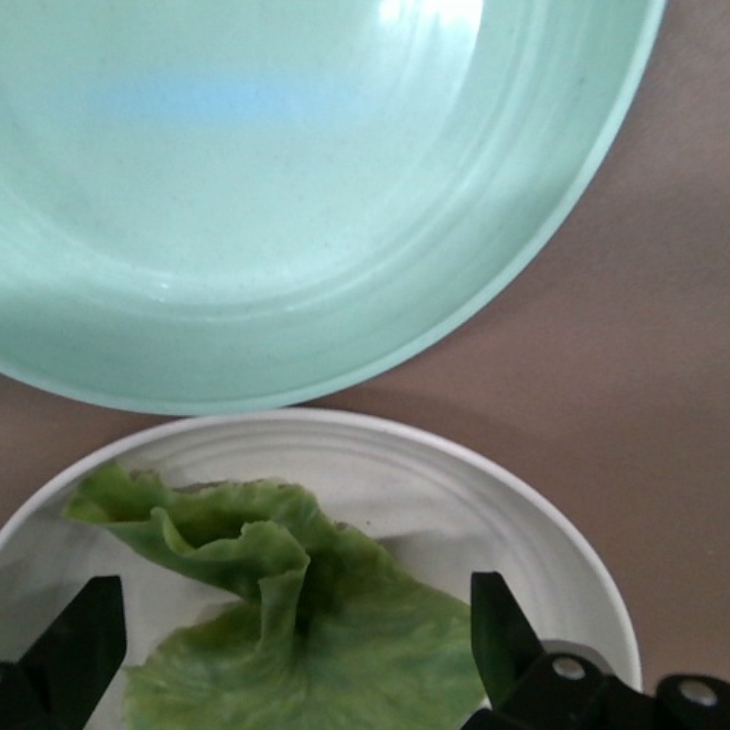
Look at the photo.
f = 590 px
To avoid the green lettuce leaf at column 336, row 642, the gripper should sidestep left.
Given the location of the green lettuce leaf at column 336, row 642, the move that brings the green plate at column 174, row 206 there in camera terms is 3.9 cm right, 11.6 cm down and 2.3 cm forward.
